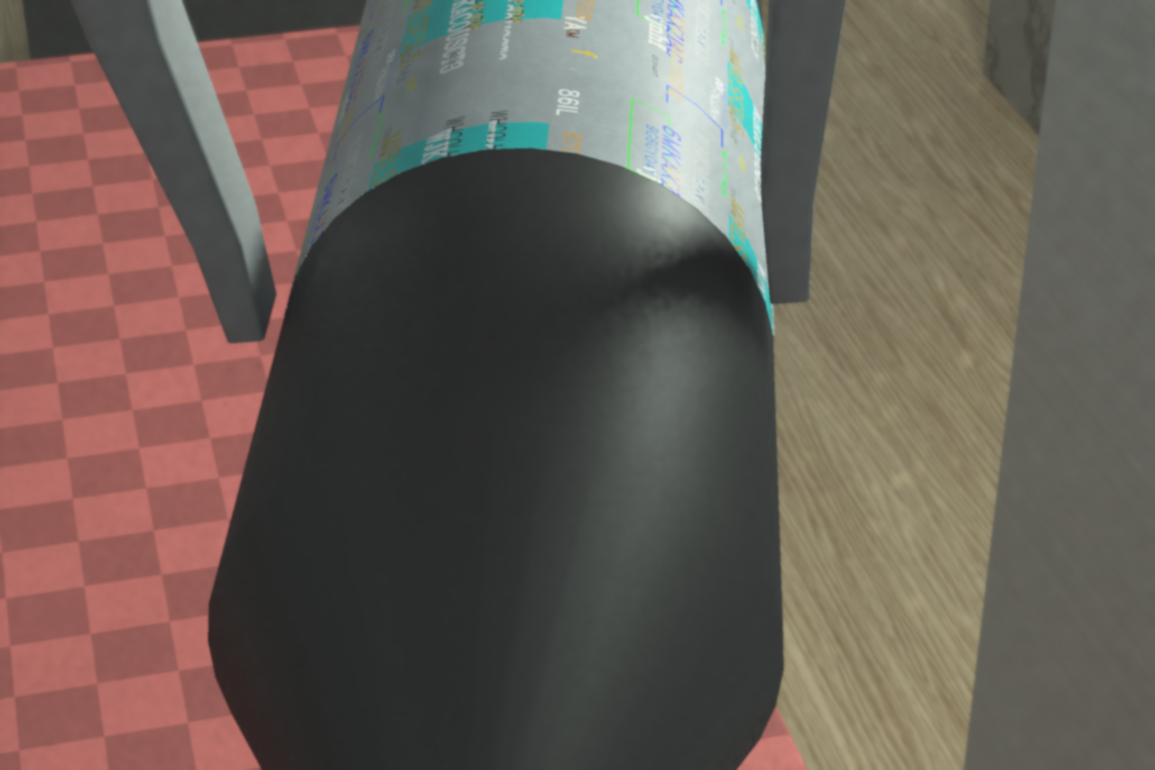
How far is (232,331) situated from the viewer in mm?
412

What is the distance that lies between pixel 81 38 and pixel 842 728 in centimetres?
106.9

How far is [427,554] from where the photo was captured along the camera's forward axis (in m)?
0.327

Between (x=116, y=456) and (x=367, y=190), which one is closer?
(x=367, y=190)

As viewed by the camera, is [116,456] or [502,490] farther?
[116,456]

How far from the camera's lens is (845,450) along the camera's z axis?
2193mm

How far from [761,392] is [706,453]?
0.038 meters

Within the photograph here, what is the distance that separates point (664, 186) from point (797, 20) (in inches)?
1.69

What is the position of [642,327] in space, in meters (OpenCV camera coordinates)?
(0.010, -0.009, 0.364)

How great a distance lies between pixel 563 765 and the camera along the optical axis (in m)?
0.316

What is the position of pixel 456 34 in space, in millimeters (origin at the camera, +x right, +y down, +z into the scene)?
(-22, -65, 437)

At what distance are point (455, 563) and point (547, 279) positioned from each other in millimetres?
59

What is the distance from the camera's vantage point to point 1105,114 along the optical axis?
1209mm

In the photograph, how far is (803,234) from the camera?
0.395 m

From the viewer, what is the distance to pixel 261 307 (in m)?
0.413

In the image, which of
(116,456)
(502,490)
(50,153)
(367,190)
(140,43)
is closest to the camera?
(502,490)

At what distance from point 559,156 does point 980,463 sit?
182.1 centimetres

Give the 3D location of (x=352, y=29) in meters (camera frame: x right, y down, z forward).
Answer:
(-0.108, -0.172, 1.140)

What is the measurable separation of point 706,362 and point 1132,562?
92.8 cm

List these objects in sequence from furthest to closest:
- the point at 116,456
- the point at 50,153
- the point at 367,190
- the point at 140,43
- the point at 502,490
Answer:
the point at 50,153
the point at 116,456
the point at 367,190
the point at 140,43
the point at 502,490

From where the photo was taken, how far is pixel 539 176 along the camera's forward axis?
1.280 feet

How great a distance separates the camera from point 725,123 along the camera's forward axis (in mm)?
437

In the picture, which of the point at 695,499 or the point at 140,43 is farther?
the point at 140,43
